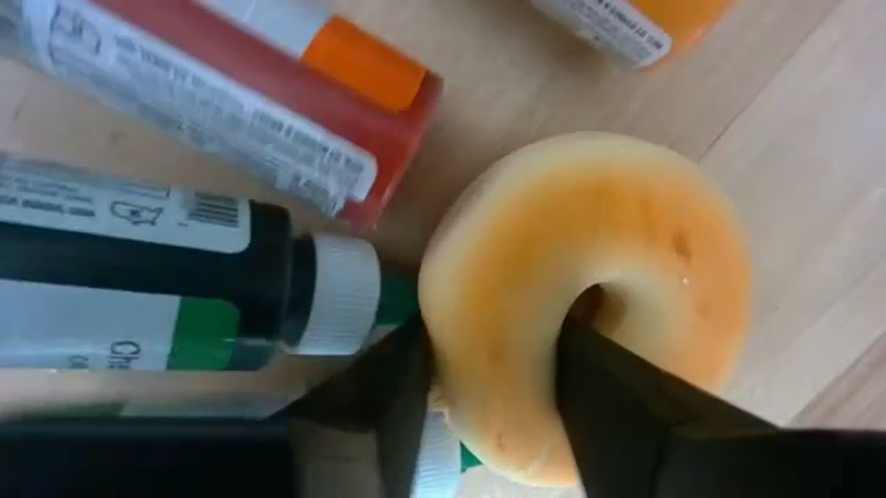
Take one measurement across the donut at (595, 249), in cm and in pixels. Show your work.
True span ≈ 7.5 cm
Edge pixels: (436, 389), (725, 197)
Apparent span = √((725 - 436)² + (389 - 197)²) = 347 px
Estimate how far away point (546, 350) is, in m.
0.088
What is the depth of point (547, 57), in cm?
11.1
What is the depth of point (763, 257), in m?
0.139
